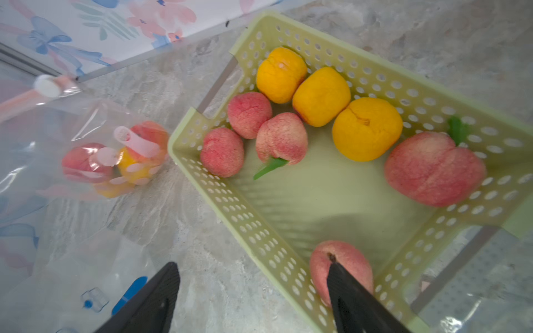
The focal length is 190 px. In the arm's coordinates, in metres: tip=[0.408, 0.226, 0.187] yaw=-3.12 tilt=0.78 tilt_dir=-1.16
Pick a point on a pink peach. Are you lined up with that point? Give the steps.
Pink peach: pixel (346, 253)
Going straight down, the gripper lands at: (301, 238)
Gap right in the picture ≈ 0.051 m
Gap up in the picture ≈ -0.007 m
Picture right, in the arm's axes = (cos(yaw), sin(yaw)) = (cos(-3.12), sin(-3.12)) = (-1.000, -0.022)
Picture up, in the arm's axes = (-sin(yaw), cos(yaw)) = (0.022, -1.000)
Move = gap right × picture right + gap up × picture up = 0.051 × (-1.000, -0.022) + (-0.007) × (0.022, -1.000) = (-0.051, 0.006) m
New position = tip + move = (0.408, 0.226) + (-0.051, 0.006) = (0.357, 0.232) m
Length of the move = √((-0.051)² + 0.006²) = 0.051 m
Lined up (within 0.02 m)? 0.051 ≥ 0.02, so no
